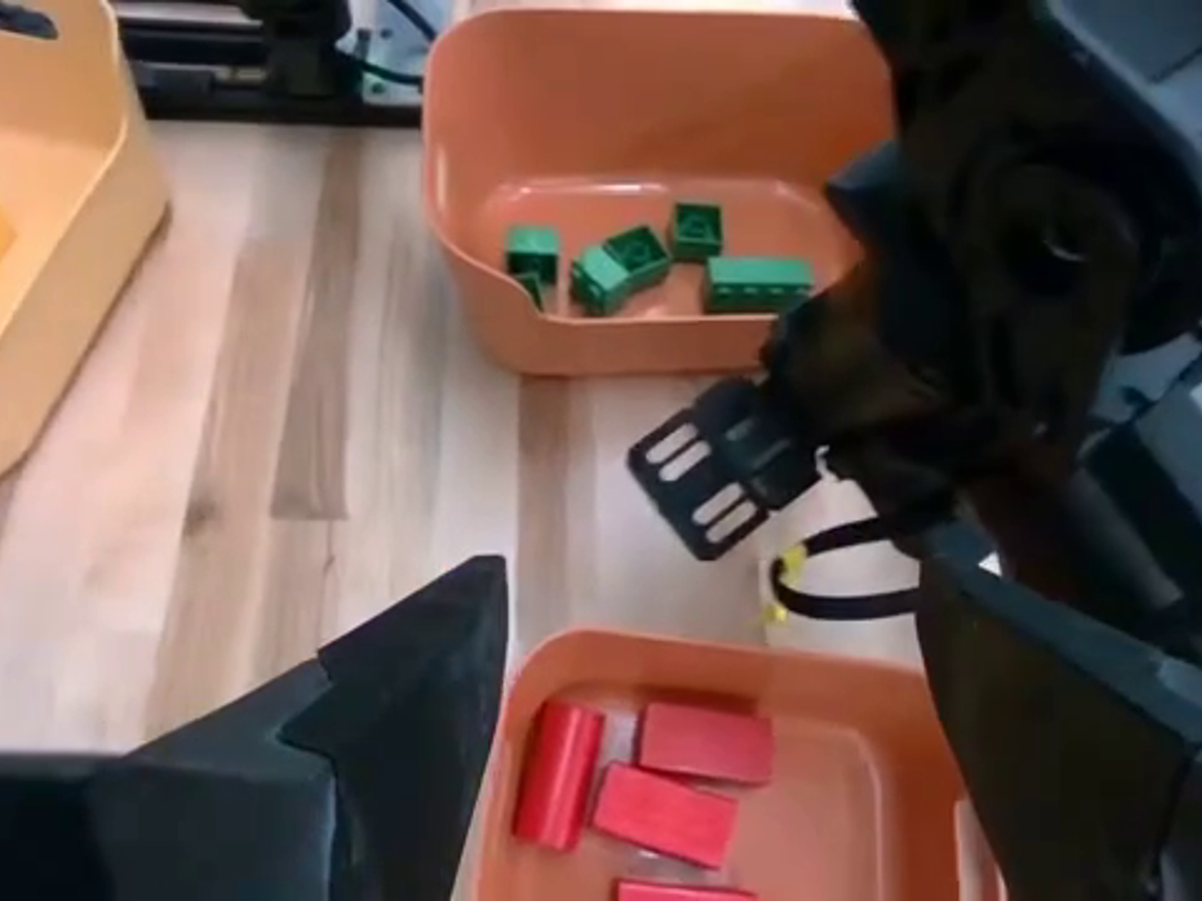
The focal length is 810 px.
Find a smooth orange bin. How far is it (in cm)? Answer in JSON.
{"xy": [609, 113], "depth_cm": 50.8}
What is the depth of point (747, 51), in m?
0.48
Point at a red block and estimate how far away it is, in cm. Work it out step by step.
Position in the image: (672, 817)
Endpoints: (599, 793), (729, 837)
Apparent size = √((729 − 599)² + (837 − 793)²) = 137 px
Actual size ≈ 6.1 cm
Distance = focal length × actual size ÷ apparent size = 810 × 6.1 ÷ 137 = 36.1 cm
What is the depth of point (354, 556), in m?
0.43
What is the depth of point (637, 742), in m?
0.38
